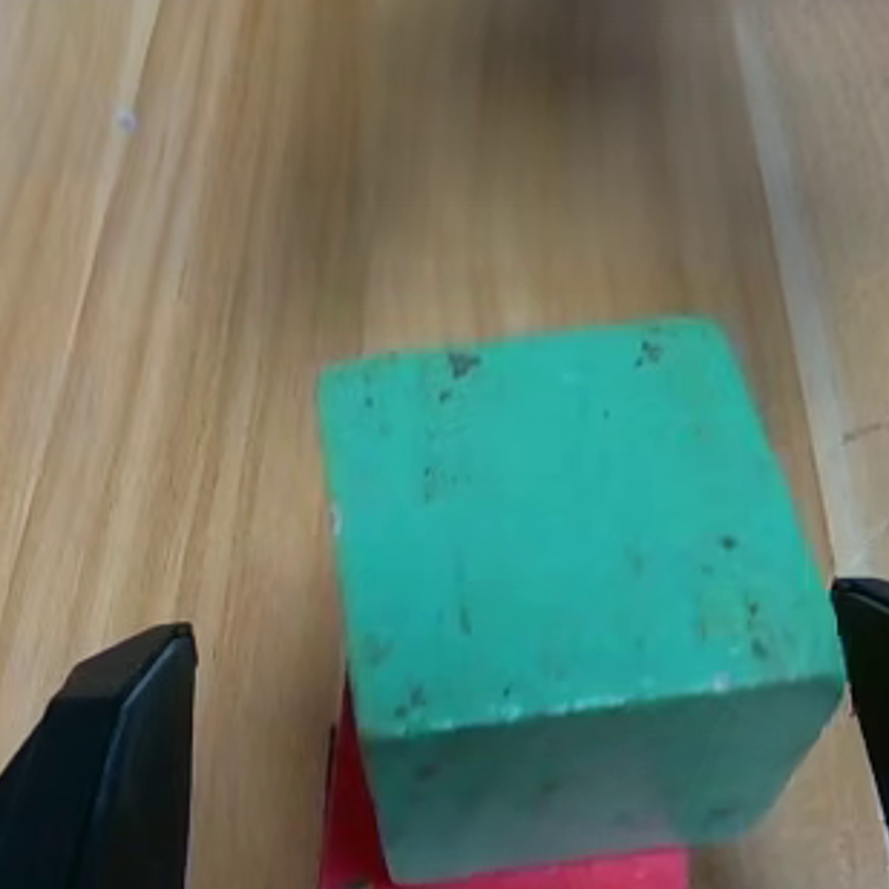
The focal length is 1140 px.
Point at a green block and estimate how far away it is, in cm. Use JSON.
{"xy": [591, 631], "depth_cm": 9.3}
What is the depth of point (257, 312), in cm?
22.3
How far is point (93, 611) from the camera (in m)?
0.190
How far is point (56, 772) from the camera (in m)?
0.092
